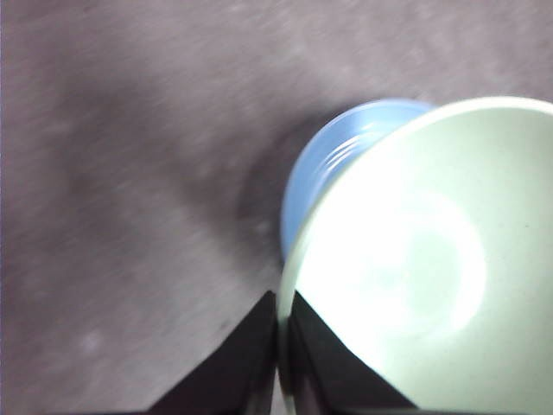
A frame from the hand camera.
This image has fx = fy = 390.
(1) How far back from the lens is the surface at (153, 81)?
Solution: ~282 millimeters
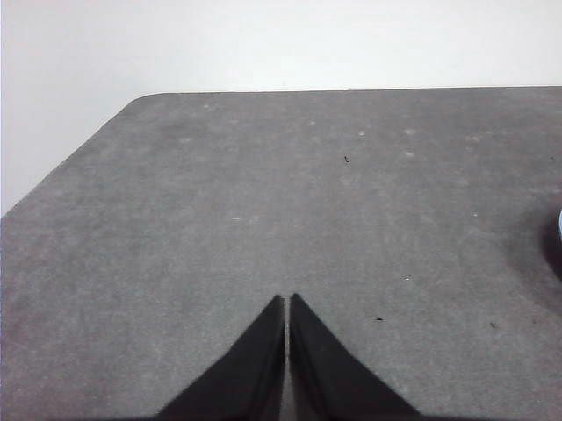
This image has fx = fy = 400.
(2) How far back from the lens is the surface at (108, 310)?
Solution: ~279 millimeters
